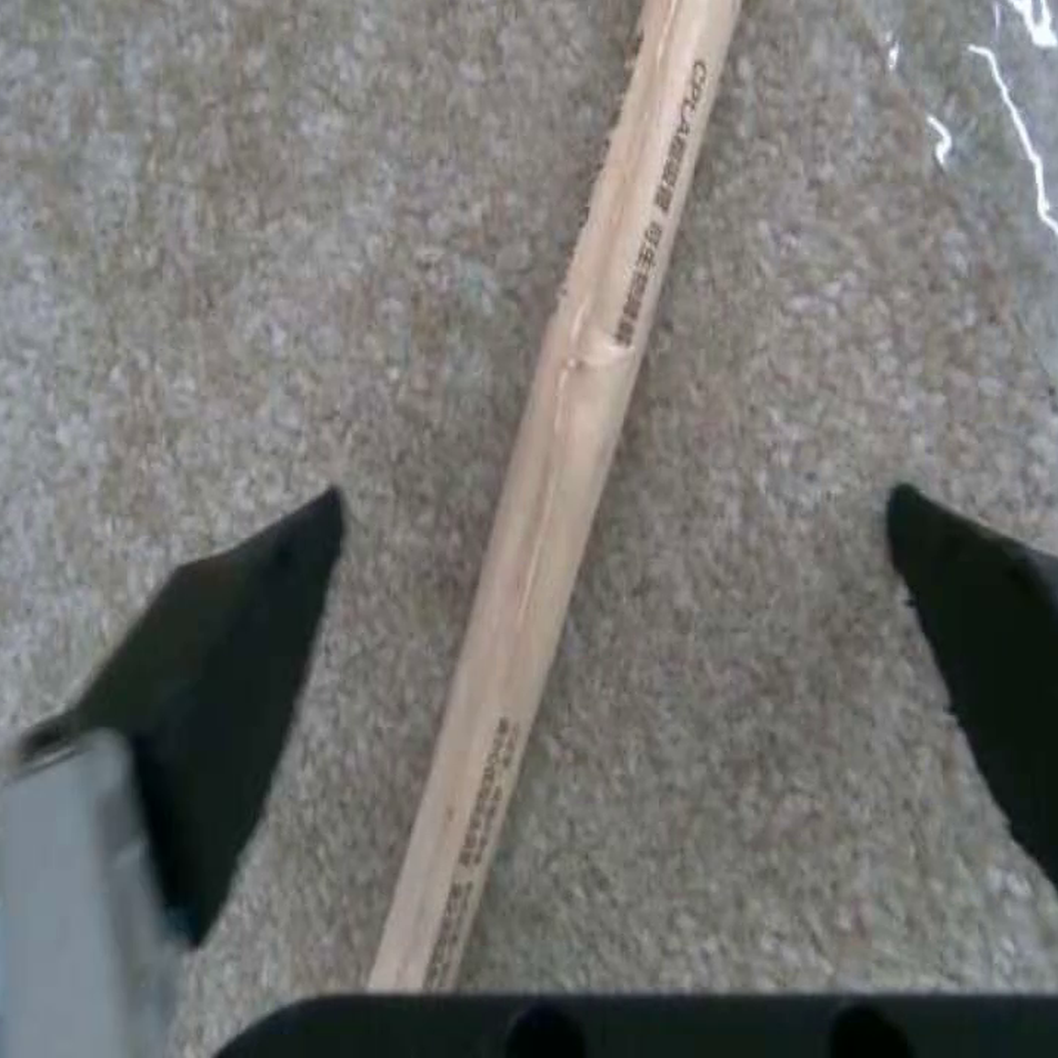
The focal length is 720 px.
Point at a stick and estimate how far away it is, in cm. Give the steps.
Pixel: (594, 343)
Edge pixels: (505, 477), (596, 503)
Apparent size = sqrt((596 - 505)^2 + (503 - 477)^2) = 95 px
True size ≈ 1.5 cm
Distance = focal length * true size / apparent size = 720 * 1.5 / 95 = 11.4 cm
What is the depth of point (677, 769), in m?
0.123
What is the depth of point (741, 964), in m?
0.122
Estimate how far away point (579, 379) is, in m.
0.111
